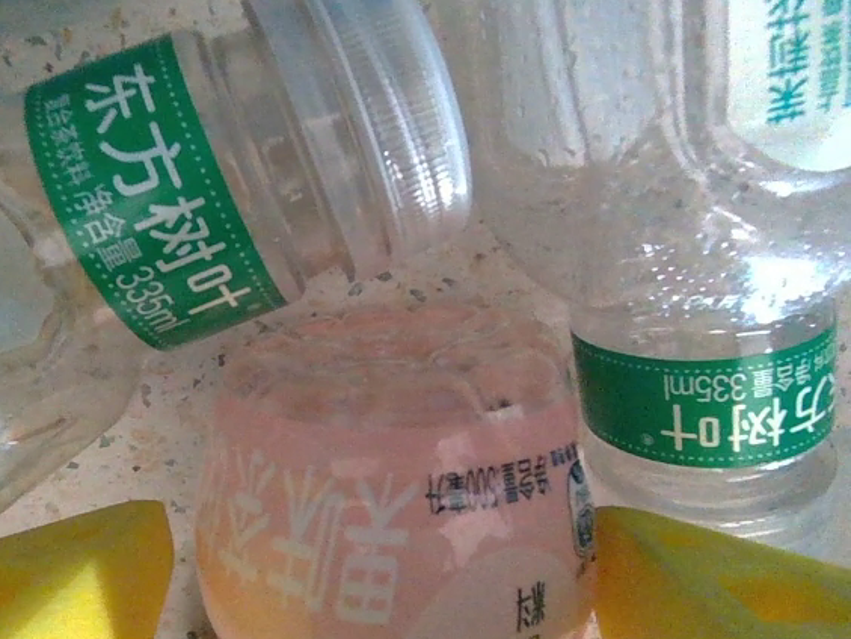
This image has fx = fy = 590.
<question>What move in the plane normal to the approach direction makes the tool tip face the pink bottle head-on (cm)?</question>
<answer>Right 0.3 cm, up 1.9 cm</answer>
